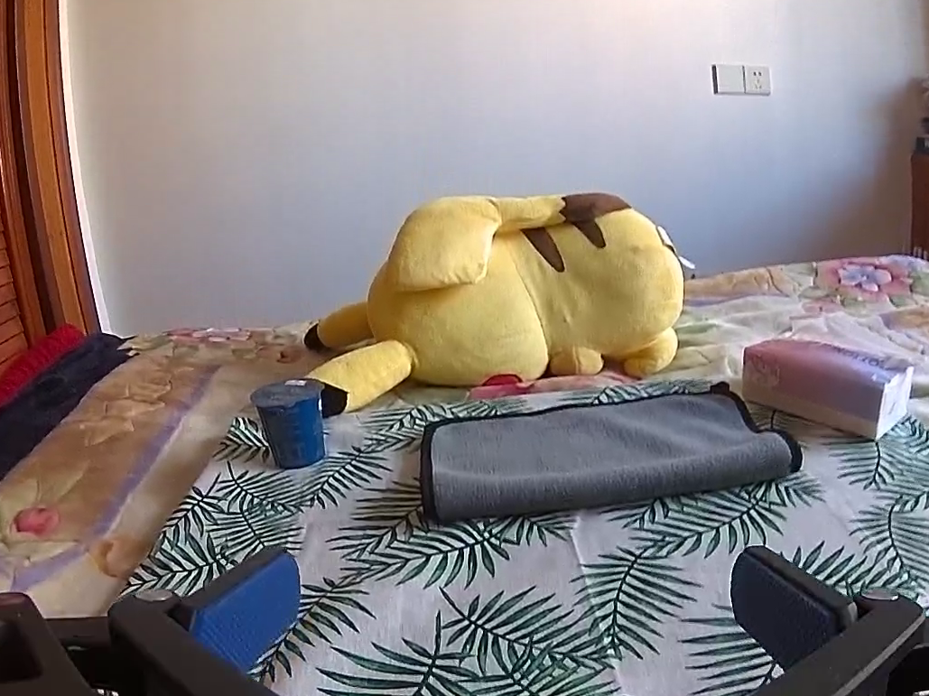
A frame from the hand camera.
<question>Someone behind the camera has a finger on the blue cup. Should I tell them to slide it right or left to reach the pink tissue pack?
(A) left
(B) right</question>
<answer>B</answer>
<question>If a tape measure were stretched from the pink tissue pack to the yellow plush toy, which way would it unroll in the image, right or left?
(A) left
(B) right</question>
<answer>A</answer>
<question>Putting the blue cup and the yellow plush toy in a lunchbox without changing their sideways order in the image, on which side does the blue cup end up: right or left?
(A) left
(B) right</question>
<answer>A</answer>
